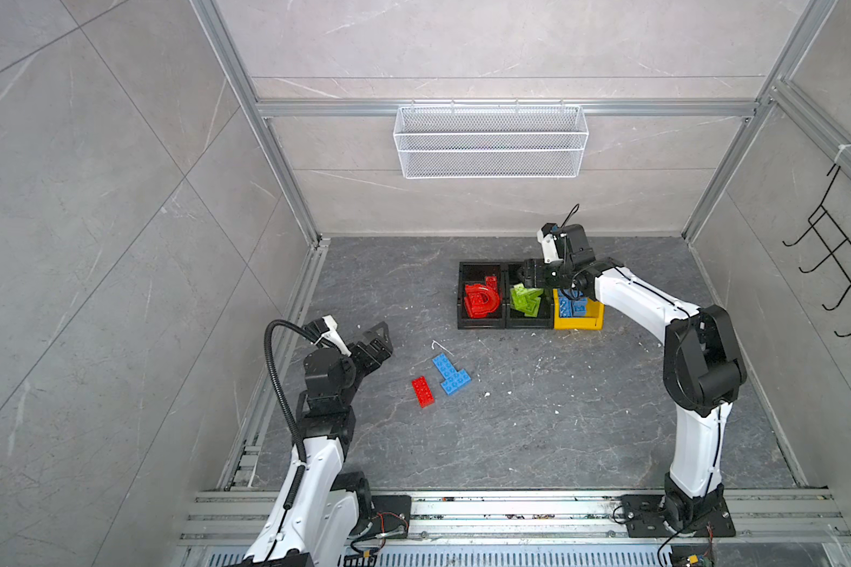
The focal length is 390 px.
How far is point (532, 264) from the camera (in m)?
0.877
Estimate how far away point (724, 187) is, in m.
1.103
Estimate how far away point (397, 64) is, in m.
0.872
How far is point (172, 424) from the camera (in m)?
0.707
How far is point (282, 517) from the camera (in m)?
0.454
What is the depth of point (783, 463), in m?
0.824
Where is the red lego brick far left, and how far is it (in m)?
(423, 393), 0.894 m
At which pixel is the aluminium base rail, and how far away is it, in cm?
(481, 523), 75.0 cm
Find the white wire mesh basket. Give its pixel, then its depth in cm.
(535, 145), 90.3 cm
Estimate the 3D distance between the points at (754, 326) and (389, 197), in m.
1.038
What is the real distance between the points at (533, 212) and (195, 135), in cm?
84.4
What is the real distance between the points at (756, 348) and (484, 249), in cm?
76.0
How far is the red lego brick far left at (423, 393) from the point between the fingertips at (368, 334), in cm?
18.6
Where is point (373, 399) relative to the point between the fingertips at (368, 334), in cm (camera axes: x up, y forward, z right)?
-15.8, 5.8, -0.6
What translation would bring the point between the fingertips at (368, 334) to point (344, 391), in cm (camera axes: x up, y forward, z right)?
-7.1, -16.4, 0.6
